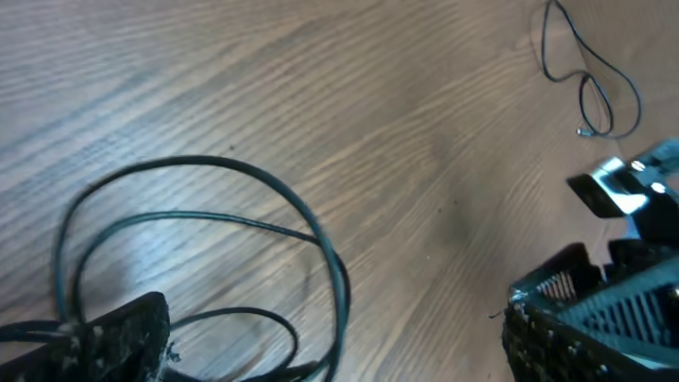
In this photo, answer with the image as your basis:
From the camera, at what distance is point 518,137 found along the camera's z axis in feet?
1.64

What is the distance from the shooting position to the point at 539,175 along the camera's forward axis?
0.52 metres

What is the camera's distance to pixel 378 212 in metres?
0.33

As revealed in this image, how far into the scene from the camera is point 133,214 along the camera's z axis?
21.9cm

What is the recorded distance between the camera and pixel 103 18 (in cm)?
22.6

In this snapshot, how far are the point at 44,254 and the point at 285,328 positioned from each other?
160 mm

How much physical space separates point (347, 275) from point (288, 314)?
0.06m

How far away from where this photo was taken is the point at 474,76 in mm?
458

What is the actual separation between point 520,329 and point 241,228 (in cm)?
20.7

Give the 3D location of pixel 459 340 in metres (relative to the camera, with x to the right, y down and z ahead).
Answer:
(0.128, 0.159, 0.367)

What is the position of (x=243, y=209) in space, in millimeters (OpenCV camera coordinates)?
(-73, 13, 259)

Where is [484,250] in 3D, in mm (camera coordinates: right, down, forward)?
(173, 71, 414)

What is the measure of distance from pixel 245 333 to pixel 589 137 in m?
0.70

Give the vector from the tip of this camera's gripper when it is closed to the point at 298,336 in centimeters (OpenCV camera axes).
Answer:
(-3.2, 7.9, 17.2)

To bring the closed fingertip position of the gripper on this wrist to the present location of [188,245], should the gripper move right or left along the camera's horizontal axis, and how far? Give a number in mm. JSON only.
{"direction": "left", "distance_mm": 103}

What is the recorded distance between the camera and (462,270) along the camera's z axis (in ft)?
1.26

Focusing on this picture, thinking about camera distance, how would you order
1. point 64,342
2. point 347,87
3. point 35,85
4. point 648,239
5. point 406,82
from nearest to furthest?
point 64,342
point 35,85
point 648,239
point 347,87
point 406,82

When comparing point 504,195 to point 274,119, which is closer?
point 274,119

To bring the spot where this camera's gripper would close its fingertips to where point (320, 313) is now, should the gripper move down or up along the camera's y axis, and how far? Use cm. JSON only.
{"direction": "down", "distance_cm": 6.6}

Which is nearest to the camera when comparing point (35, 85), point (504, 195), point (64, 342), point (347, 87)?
point (64, 342)

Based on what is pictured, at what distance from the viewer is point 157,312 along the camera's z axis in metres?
0.09

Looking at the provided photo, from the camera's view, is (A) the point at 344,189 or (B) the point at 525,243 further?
(B) the point at 525,243

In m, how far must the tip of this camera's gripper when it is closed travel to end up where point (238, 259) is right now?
0.17

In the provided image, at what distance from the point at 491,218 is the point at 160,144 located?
376mm

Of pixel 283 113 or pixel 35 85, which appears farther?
pixel 283 113

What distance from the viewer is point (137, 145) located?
22.6 centimetres

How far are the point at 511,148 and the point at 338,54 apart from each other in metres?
0.29
